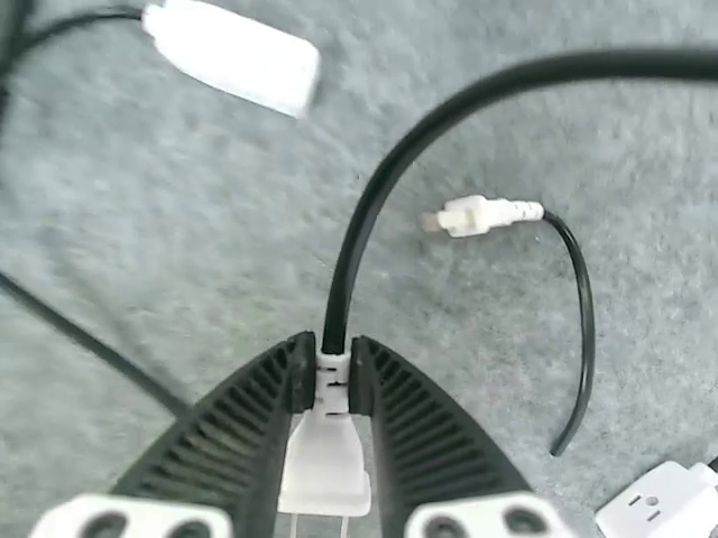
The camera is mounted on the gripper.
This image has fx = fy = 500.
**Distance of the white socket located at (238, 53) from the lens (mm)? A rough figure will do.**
166 mm

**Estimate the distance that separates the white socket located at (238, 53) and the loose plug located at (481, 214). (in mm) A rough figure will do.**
109 mm

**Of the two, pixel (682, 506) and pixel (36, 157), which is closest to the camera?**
pixel (36, 157)

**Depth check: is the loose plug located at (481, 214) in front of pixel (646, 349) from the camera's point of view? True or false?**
true

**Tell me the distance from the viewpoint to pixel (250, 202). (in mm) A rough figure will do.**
198 mm

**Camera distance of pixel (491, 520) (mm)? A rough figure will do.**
73 mm

